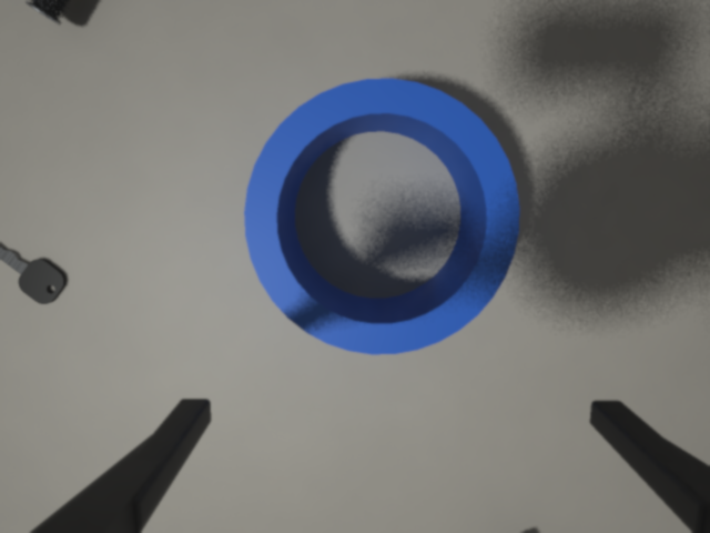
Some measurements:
Of the key located at (36, 277) and the spot at (490, 200), which is a longer way from the camera?
the key located at (36, 277)
Could you estimate how far the spot at (696, 351) is from the camera in inches?
9.2 in
Would you say the spot at (107, 71) sits under 6 in away from the camera? Yes or no?
no
